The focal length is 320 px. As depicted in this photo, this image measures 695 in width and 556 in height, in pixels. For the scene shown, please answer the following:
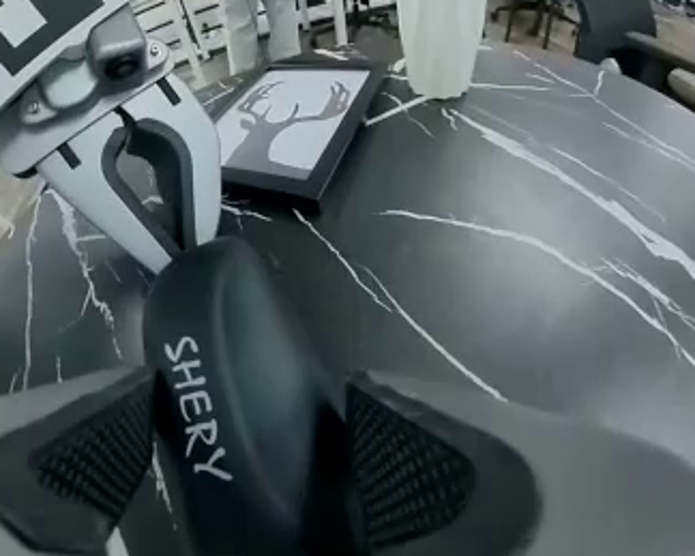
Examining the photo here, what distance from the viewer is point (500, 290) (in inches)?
6.77

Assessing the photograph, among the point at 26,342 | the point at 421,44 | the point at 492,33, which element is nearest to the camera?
the point at 26,342

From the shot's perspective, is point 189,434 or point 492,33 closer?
point 189,434

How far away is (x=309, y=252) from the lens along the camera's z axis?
19.1 cm

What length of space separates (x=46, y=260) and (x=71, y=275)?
45 mm

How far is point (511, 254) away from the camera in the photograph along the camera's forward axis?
18.2cm

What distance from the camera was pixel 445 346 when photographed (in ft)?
0.52

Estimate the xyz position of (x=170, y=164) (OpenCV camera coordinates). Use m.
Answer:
(-0.097, -0.063, 0.154)

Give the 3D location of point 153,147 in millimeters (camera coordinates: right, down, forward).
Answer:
(-105, -71, 146)

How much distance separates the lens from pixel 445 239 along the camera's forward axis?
7.49 inches

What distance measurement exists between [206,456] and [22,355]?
19.2 cm

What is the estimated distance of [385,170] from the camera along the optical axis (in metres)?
0.22

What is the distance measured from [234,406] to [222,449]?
0.042 ft

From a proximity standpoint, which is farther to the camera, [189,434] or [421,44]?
[421,44]

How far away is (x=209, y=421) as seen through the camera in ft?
0.28

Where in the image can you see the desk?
(595, 260)

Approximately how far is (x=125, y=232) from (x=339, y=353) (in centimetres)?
12.3

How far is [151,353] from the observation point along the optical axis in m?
0.10
